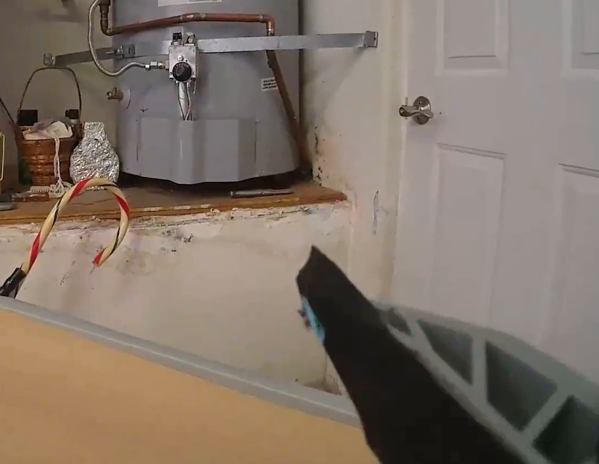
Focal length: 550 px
Operator: Is the separation between point (438, 159) and the camera under 0.71 m? Return a boolean.
Robot: false
Operator: Is the separation between point (426, 192) and the camera under 0.6 m? Return a boolean.
Robot: false
Operator: Is the separation between point (342, 294) and the camera under 0.06 m? Return a boolean.
Robot: false
